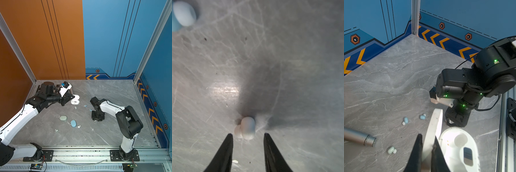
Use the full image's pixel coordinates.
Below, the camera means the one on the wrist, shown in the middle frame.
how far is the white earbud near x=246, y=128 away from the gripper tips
approximately 1.2 cm
